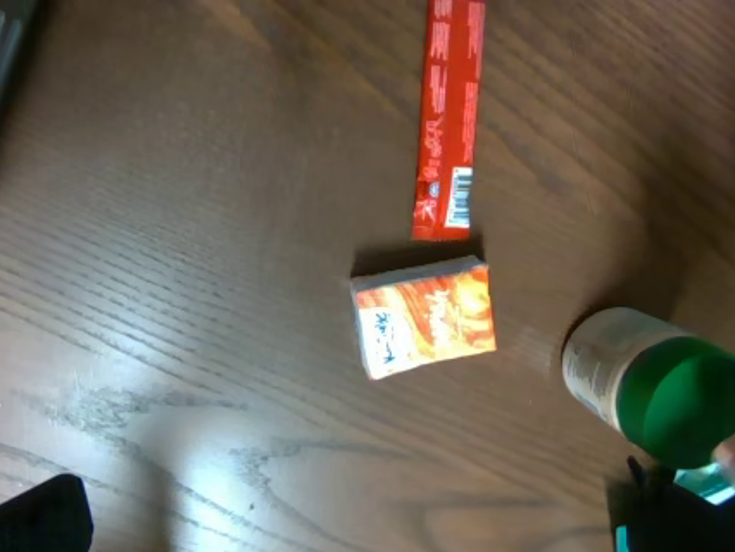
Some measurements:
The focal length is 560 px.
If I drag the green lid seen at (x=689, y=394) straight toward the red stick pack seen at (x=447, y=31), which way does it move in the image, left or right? left
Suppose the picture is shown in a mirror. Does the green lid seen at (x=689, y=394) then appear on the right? no
